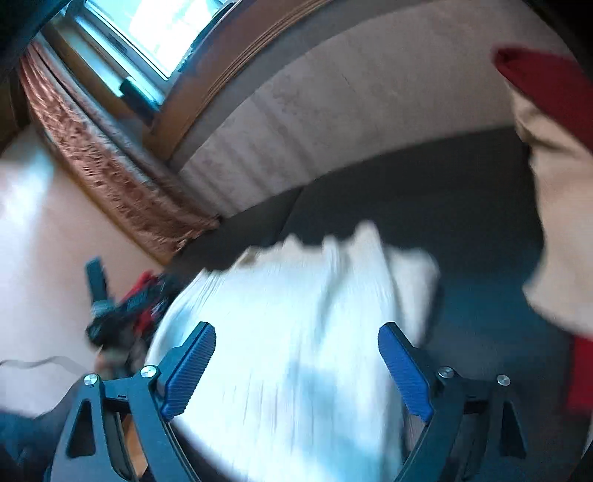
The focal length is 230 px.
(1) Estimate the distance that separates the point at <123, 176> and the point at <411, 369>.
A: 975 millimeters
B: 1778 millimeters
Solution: A
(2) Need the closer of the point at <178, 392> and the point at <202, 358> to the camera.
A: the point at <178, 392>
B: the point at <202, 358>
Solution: A
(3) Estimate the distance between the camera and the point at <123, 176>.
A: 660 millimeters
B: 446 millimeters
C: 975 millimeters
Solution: A
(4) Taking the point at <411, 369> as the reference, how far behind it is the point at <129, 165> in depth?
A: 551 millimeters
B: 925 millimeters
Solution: A
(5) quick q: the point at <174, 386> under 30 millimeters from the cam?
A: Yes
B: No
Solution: B
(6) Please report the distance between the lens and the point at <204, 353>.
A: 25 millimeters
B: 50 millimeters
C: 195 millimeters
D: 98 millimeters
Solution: D
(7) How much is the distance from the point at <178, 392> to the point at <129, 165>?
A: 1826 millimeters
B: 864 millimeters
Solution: B
